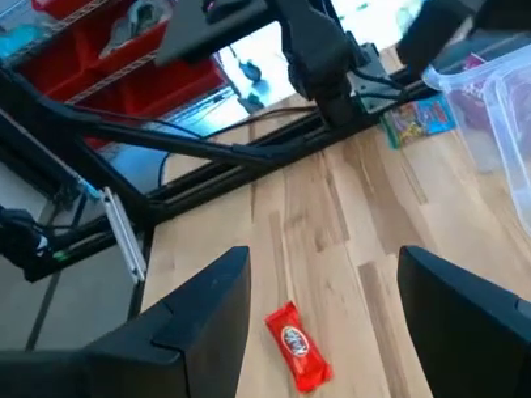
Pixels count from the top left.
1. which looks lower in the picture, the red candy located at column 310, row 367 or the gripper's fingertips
the red candy located at column 310, row 367
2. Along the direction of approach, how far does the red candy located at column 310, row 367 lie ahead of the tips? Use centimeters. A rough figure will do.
24 centimeters
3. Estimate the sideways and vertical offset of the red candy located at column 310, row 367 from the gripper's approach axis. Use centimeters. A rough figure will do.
right by 1 centimeter; down by 25 centimeters
